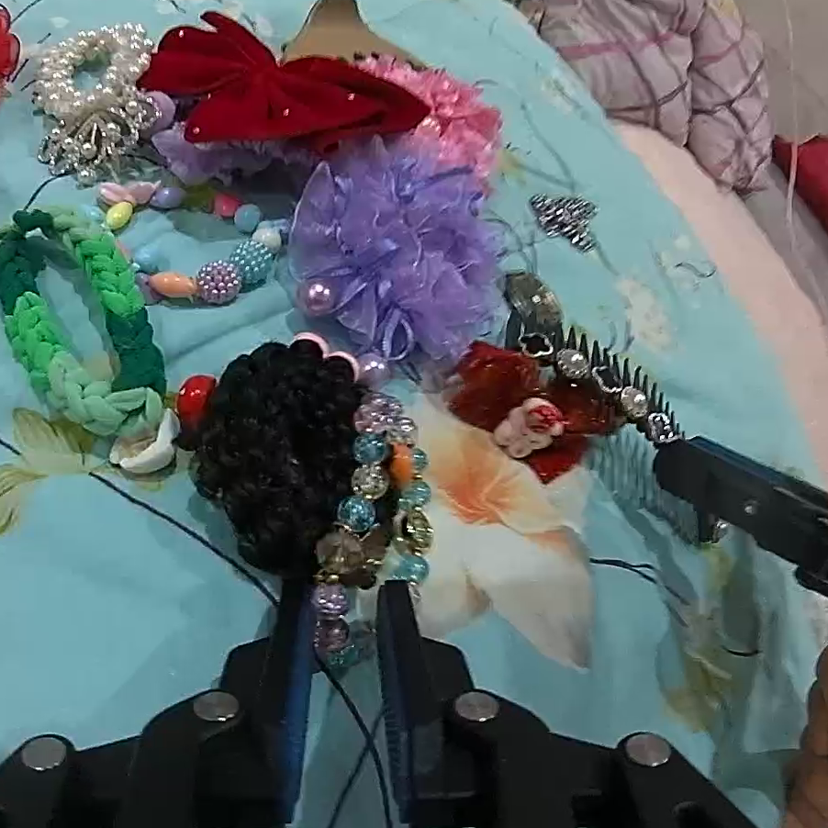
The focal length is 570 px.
Prompt: If a marble started at the black scrunchie and rolled straight toward the left edge of the photo, would it cross the photo's centre line?
A) no B) yes
Response: A

Prompt: If the camera wanted to lean toward the black scrunchie, which way would it lean, left or right?
A) right B) left
Response: B

